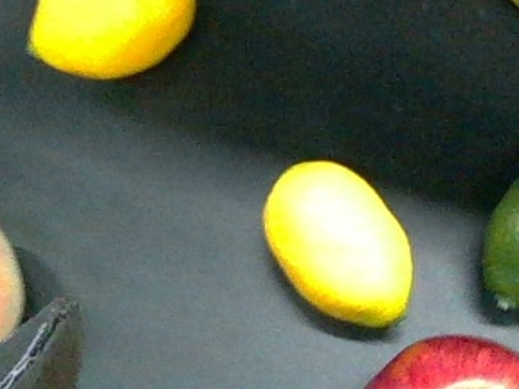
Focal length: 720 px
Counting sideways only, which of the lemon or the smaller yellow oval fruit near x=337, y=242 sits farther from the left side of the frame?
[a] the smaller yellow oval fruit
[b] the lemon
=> [a]
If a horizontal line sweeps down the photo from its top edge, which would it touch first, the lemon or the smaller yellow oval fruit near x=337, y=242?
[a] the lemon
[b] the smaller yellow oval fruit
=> [a]
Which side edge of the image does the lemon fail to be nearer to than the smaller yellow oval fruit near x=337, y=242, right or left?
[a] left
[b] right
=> [b]
